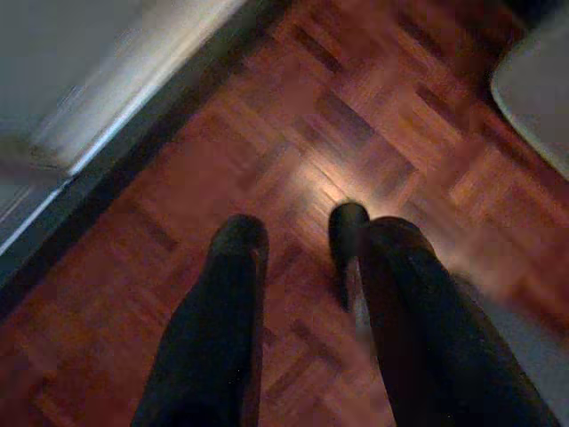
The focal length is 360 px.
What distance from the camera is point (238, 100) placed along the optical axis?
0.630m

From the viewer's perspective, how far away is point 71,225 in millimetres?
568

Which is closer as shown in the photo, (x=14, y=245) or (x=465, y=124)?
(x=14, y=245)

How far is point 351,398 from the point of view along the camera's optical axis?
621 millimetres

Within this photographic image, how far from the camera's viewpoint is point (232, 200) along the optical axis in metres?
0.628

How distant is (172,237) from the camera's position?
625 mm

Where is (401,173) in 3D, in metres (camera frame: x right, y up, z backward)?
(0.199, 0.072, -0.631)

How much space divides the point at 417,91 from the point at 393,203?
201mm

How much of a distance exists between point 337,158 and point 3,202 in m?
0.497

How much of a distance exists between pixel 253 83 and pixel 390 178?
291mm

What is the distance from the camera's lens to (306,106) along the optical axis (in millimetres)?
632

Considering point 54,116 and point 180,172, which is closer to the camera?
point 54,116

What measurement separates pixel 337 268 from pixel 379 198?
0.140 meters

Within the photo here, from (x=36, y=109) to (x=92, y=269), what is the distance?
283 mm

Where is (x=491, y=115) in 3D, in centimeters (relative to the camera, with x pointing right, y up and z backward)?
(35.6, 17.3, -62.8)

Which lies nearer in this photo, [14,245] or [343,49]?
[14,245]

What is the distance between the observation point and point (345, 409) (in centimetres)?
62.1

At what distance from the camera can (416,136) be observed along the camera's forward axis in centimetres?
63.1

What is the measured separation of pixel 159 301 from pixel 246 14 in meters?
0.486

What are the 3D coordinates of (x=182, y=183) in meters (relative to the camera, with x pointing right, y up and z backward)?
(-0.181, 0.053, -0.627)

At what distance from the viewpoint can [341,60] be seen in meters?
0.634
